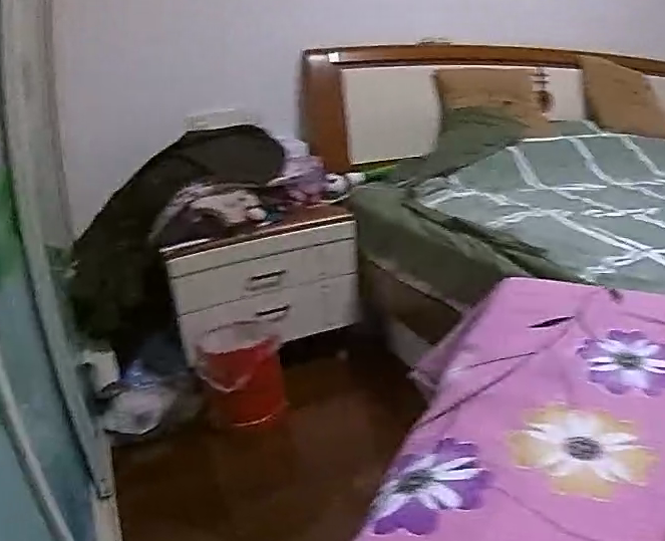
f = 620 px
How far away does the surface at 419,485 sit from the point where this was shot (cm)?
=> 27 cm.
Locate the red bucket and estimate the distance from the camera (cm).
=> 242,369, 167 cm
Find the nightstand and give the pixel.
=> 263,280
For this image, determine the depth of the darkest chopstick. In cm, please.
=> I'd need a view that shows the darkest chopstick, and this one doesn't.
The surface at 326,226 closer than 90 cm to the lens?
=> No.
